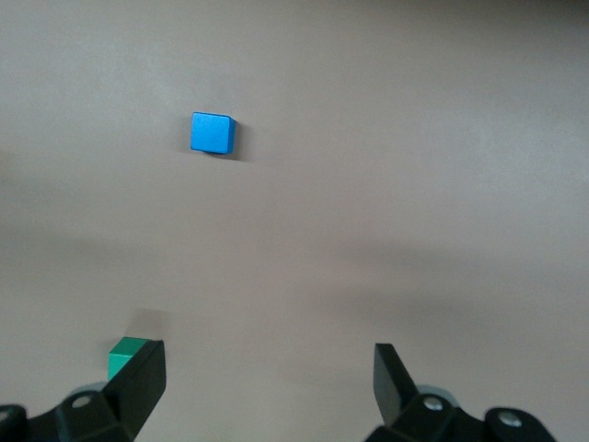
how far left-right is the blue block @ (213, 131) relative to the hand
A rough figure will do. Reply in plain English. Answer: That's 0.09 m to the left.
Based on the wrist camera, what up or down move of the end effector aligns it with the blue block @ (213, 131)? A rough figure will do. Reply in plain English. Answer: You need 0.14 m up.
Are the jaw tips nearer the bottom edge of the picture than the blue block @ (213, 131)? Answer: Yes.
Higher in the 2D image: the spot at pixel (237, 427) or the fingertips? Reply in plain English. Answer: In the 2D image, the fingertips appear higher than the spot at pixel (237, 427).
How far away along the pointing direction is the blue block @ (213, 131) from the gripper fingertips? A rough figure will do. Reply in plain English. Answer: Roughly 0.32 m ahead of the tips.
